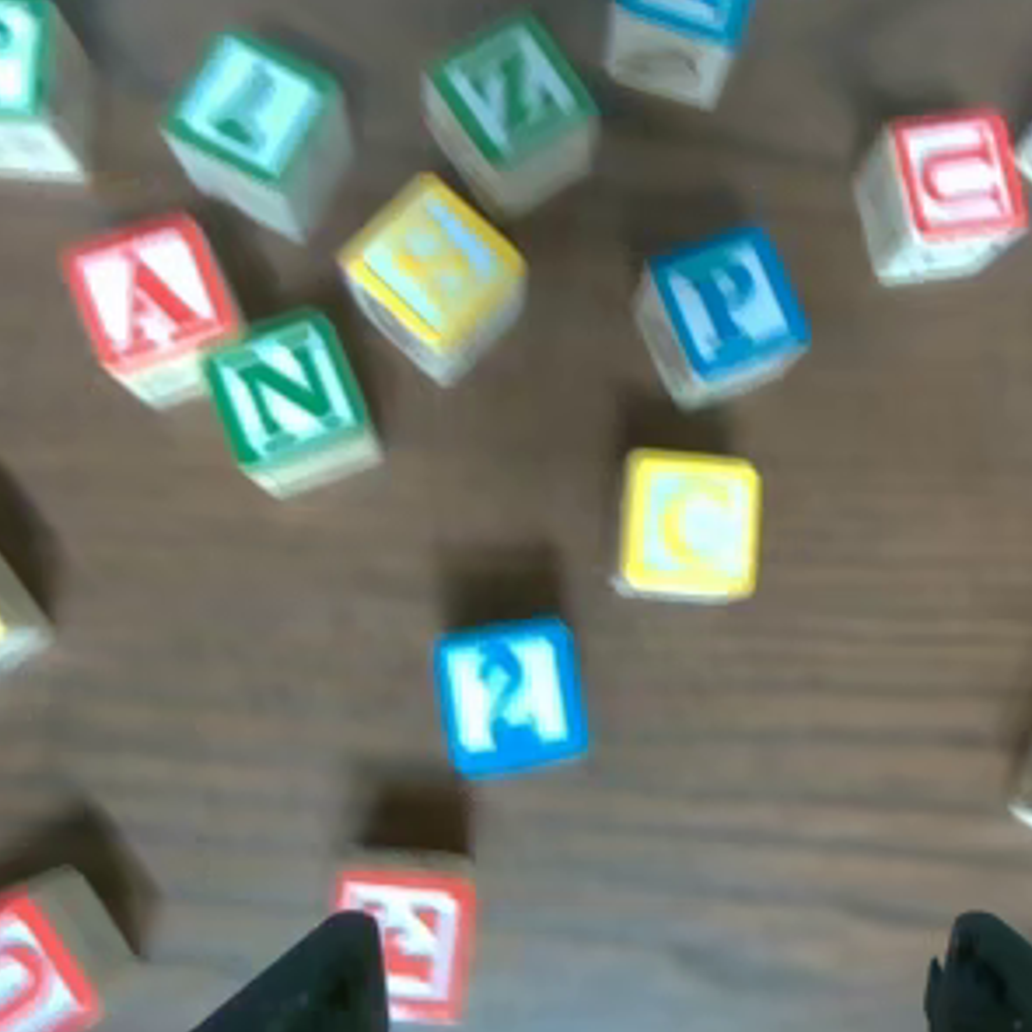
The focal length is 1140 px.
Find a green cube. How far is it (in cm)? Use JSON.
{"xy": [281, 383], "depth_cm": 25.0}
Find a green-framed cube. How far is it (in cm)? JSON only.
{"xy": [260, 134], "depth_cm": 25.5}
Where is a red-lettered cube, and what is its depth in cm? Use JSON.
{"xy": [148, 292], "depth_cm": 24.8}
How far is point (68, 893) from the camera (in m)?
0.249
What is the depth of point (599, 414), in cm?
29.1
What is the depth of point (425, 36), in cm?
29.3
